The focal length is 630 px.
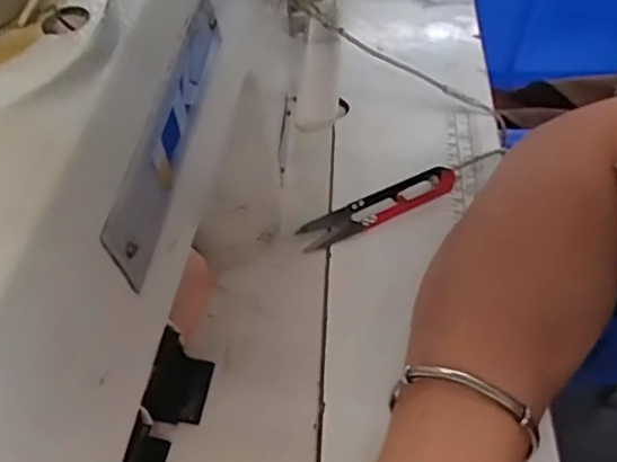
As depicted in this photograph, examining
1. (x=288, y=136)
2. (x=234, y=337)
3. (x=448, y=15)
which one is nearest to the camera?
(x=234, y=337)

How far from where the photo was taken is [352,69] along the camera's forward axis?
1.501 ft

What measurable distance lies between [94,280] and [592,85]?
23.05 inches

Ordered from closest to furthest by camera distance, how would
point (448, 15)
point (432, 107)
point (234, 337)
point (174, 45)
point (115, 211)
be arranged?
point (115, 211) < point (174, 45) < point (234, 337) < point (432, 107) < point (448, 15)

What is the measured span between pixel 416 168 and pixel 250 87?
18.0cm

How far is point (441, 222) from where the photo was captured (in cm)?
39.5

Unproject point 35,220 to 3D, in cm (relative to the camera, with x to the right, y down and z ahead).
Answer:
(-5.3, -0.2, 12.0)

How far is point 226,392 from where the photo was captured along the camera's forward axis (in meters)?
0.327

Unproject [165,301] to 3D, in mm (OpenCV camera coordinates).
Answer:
(-40, 20, 173)

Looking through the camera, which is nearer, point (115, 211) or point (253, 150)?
point (115, 211)

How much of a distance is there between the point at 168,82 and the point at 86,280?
0.223 ft

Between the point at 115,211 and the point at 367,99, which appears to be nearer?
the point at 115,211

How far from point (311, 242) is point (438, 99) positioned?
0.472 ft

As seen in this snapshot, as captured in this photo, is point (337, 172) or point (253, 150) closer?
point (253, 150)

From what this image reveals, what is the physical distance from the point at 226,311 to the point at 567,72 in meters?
0.673

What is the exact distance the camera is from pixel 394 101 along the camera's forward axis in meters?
0.473

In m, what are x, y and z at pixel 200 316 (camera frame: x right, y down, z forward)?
(-0.061, 0.048, 0.351)

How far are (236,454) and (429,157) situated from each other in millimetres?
236

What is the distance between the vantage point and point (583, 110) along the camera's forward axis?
1.074ft

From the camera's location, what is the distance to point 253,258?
14.68 inches

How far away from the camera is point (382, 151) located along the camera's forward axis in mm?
442

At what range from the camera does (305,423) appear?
318mm

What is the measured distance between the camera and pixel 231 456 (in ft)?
1.011
